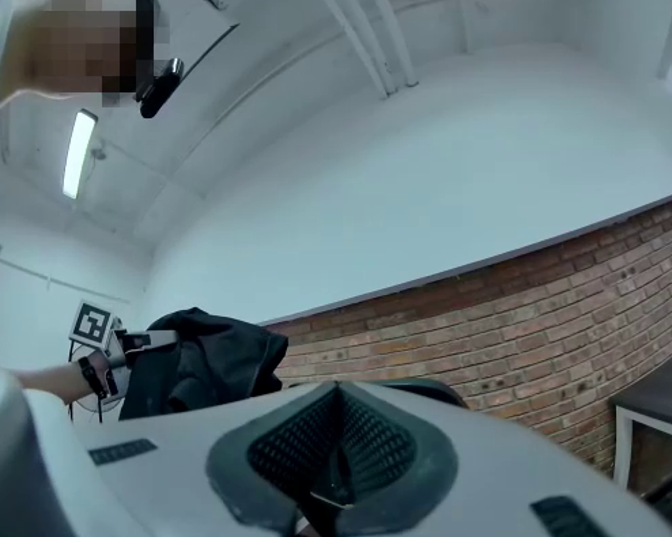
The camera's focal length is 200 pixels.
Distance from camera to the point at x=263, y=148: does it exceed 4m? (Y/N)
N.
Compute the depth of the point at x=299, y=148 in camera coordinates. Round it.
1.5m.
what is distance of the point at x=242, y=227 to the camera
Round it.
1.5m.
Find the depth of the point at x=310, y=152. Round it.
1.4m.
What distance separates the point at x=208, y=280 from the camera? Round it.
1.5m.
